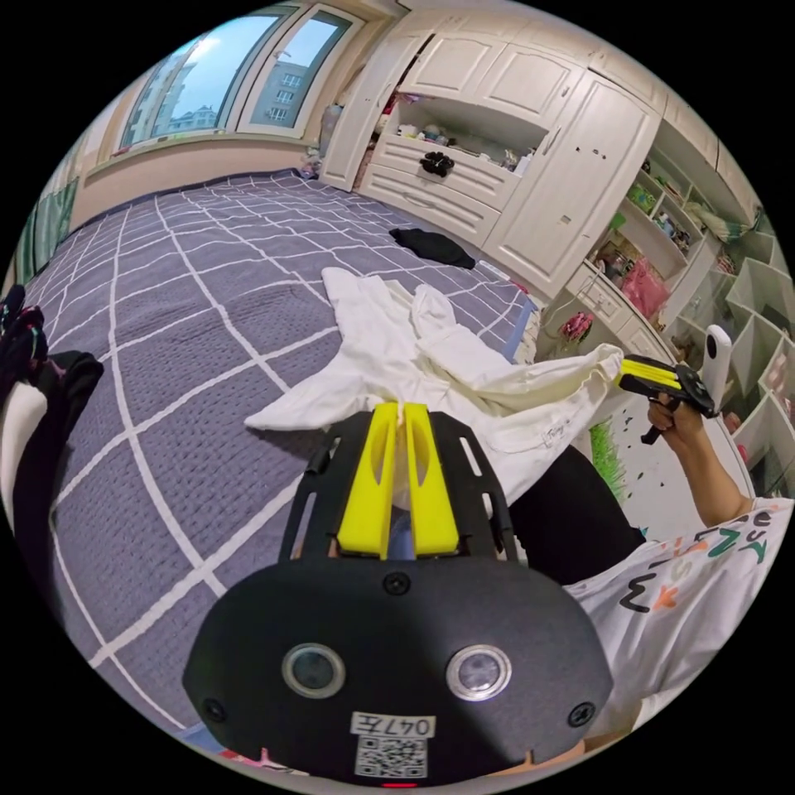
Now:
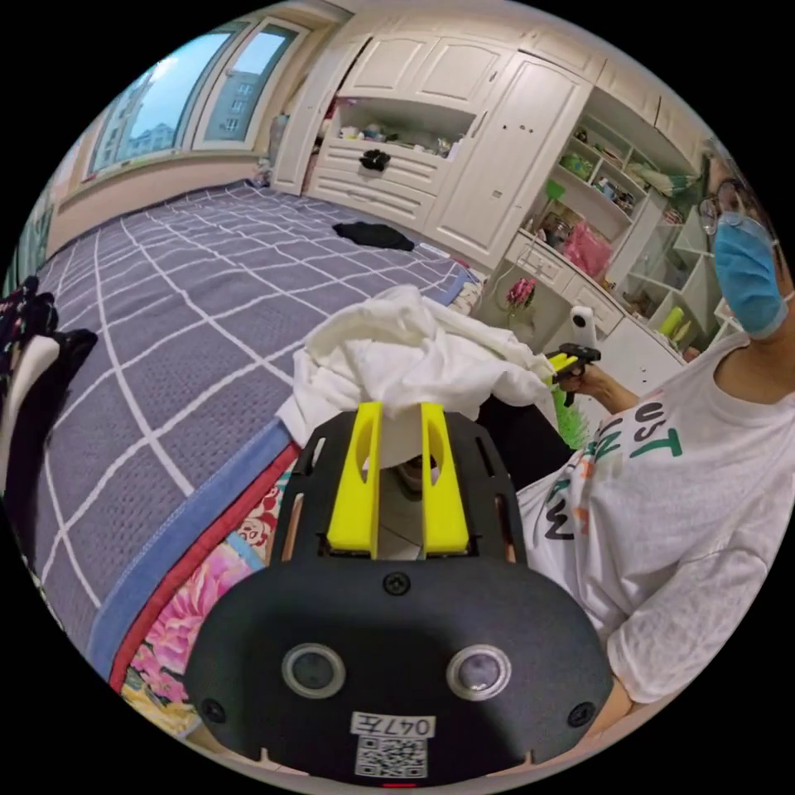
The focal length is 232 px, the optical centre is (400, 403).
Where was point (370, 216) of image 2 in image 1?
[426, 223]
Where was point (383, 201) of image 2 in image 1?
[442, 209]
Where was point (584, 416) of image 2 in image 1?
[621, 465]
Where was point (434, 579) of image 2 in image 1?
on the gripper
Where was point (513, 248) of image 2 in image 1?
[576, 279]
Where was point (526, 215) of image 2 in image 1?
[593, 246]
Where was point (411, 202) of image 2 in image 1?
[473, 214]
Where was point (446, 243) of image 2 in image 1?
[507, 264]
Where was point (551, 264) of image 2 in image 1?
[611, 301]
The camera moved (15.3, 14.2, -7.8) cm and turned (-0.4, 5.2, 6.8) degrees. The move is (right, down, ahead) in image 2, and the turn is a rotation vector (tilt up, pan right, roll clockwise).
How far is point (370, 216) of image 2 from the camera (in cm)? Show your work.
Match in image 1: (426, 223)
Lens distortion: too large to triangulate
Estimated depth ≈ 154.0 cm
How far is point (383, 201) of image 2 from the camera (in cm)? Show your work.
Match in image 1: (442, 209)
Lens distortion: too large to triangulate
Estimated depth ≈ 143.3 cm
